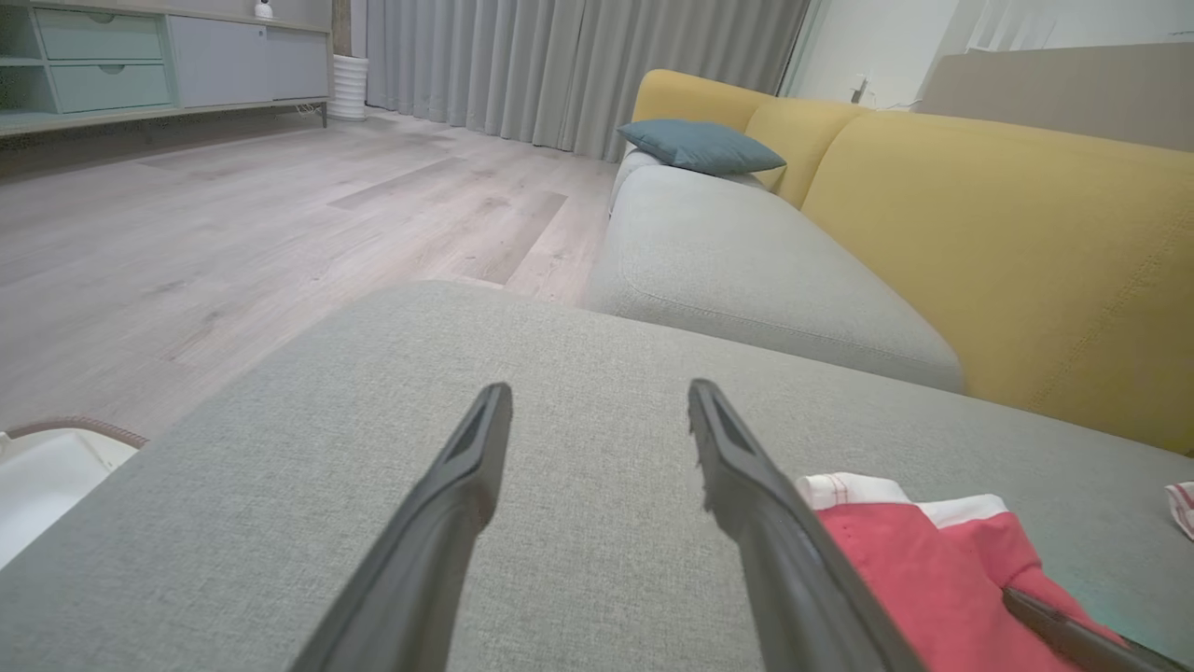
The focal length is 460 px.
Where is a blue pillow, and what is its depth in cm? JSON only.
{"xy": [701, 147], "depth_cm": 157.3}
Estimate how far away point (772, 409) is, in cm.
35.3
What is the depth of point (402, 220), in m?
1.576
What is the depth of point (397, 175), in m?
2.043
